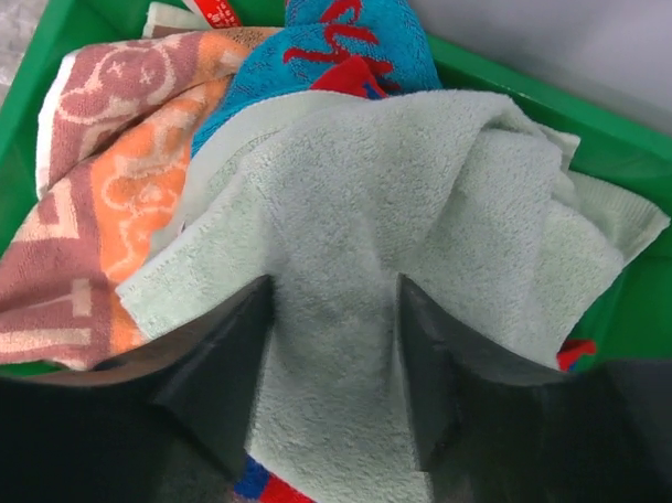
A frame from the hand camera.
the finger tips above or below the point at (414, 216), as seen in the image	below
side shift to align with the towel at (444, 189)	3.6 centimeters right
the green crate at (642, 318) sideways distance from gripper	17.9 centimeters right
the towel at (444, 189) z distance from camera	14.0 centimeters
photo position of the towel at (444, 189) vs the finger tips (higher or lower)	higher
